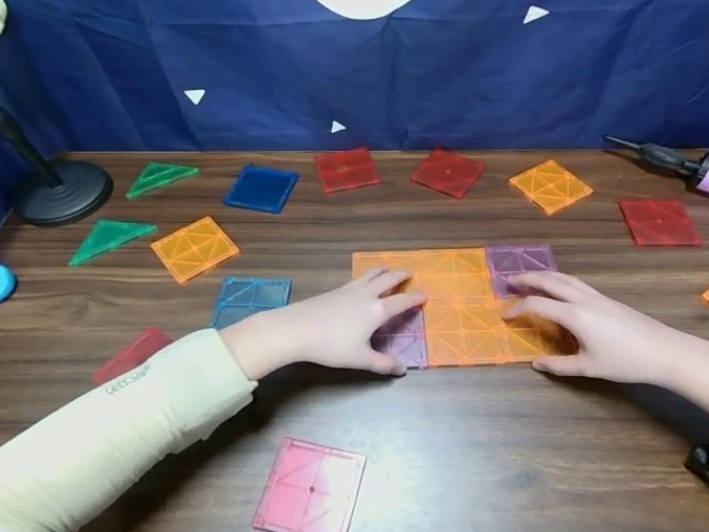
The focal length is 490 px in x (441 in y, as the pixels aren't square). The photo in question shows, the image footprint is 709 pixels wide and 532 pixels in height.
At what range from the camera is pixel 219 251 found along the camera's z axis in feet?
1.894

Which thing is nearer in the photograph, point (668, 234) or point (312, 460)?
point (312, 460)

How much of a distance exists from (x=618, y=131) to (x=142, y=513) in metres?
0.690

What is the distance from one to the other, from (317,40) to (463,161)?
0.843ft

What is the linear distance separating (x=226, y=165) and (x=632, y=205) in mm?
532

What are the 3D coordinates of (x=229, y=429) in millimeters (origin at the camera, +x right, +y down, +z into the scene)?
(-113, 164, 469)

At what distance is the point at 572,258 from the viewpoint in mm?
546

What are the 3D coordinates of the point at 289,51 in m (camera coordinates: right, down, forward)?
(-0.073, -0.264, 0.535)

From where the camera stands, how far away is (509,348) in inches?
19.09

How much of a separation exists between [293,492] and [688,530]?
0.316m

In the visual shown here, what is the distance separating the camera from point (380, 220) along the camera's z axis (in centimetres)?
59.9

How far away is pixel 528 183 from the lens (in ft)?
2.021

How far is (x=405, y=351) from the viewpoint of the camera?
1.605 feet

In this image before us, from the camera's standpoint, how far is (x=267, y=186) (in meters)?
0.639

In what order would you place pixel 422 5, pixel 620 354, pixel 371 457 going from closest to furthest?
pixel 620 354 → pixel 371 457 → pixel 422 5

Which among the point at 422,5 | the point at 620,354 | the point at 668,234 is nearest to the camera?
the point at 620,354

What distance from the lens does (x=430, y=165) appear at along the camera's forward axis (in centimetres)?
64.8

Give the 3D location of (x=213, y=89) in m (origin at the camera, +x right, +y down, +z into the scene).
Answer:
(-0.172, -0.238, 0.595)

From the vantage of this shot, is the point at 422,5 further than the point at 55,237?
No

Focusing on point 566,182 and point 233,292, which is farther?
point 566,182

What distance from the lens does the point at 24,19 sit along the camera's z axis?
1.723 feet

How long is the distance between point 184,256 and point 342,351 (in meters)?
0.258

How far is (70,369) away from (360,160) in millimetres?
421
